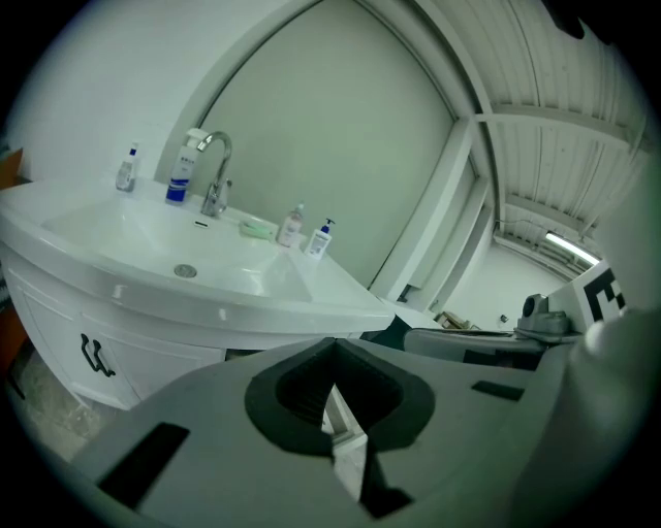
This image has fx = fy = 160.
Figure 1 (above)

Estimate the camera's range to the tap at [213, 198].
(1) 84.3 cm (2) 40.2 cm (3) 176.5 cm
2
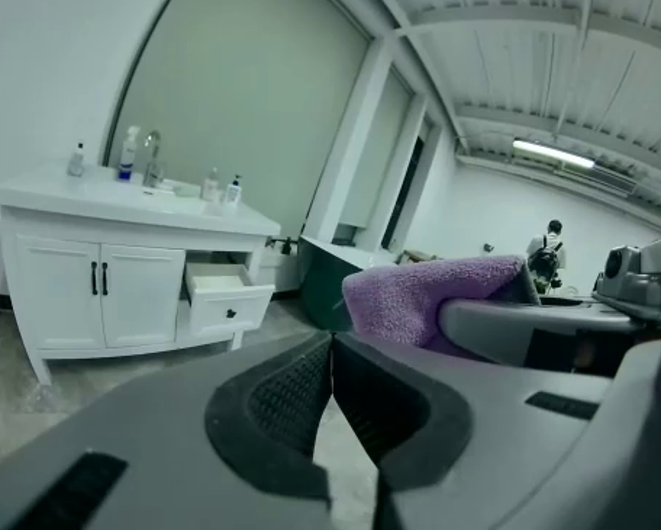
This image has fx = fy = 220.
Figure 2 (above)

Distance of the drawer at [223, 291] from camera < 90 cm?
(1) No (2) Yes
2
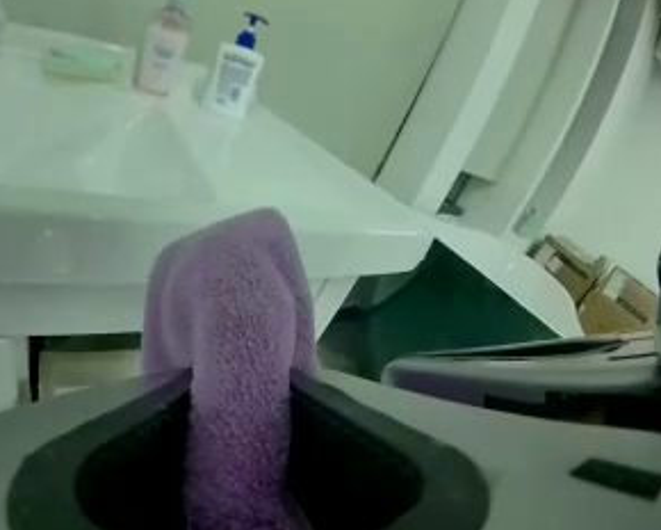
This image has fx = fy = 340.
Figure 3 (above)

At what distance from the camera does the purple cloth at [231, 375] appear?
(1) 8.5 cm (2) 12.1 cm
1
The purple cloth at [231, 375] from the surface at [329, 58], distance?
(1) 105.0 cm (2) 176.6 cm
1
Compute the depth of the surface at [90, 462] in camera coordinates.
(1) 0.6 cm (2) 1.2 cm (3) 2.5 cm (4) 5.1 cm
4
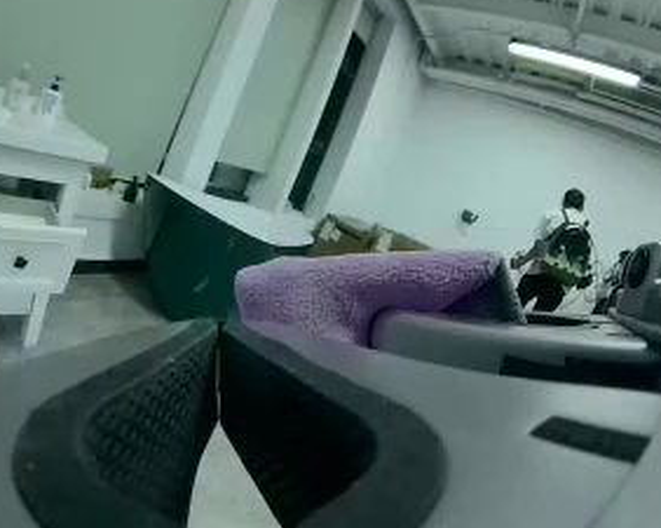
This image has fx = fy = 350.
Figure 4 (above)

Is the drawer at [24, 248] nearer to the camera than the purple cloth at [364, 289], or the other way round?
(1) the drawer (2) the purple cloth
2
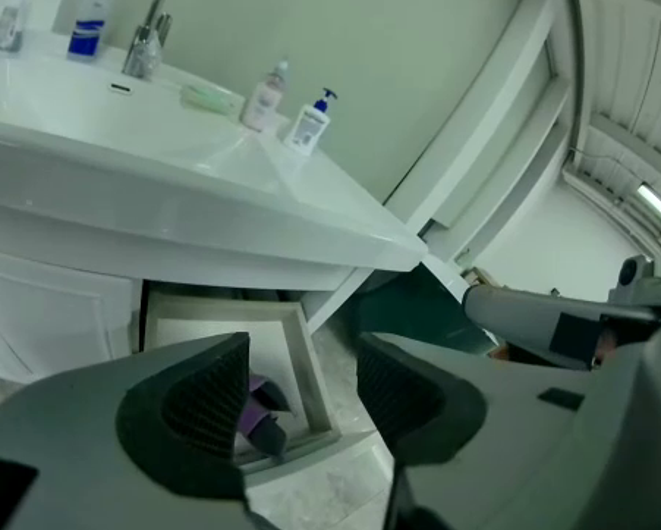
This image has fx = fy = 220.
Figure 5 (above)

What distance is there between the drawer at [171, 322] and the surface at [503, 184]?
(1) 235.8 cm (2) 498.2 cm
1
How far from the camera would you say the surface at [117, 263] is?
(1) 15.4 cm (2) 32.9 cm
1
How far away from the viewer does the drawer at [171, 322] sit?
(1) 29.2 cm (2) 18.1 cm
1
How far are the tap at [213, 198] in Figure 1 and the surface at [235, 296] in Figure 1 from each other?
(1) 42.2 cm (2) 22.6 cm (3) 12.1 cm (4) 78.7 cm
1
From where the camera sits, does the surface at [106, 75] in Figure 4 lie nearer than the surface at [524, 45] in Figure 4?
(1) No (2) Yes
2
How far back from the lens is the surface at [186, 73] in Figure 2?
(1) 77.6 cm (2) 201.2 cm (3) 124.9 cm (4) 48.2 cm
1
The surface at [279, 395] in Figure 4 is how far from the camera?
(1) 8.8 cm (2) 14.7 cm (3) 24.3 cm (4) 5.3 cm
1
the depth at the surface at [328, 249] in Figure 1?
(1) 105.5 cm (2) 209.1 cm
1
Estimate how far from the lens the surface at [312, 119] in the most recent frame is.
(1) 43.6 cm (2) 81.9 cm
1
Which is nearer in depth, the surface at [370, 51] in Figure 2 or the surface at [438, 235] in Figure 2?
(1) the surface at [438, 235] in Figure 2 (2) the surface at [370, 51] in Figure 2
2
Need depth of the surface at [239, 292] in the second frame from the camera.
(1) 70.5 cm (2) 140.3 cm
1
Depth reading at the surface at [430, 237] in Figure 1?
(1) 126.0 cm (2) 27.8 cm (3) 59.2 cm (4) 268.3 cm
1
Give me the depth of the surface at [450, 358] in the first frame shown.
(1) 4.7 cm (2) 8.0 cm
2
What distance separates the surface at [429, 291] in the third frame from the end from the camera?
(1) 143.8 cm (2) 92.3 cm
2
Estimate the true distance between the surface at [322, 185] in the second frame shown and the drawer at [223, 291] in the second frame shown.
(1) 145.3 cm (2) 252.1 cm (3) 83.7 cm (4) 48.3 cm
1
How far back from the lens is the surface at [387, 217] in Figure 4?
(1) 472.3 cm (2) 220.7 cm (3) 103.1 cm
1
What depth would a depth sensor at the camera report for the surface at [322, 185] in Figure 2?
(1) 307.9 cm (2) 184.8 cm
2
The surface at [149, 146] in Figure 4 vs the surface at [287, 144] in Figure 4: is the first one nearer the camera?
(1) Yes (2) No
1
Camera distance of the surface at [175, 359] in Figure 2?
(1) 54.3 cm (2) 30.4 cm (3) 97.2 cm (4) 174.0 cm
3
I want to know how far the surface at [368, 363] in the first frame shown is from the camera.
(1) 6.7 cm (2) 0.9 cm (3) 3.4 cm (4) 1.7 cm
1
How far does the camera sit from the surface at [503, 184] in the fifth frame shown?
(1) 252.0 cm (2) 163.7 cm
2
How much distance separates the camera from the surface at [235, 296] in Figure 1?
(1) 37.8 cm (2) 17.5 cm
2
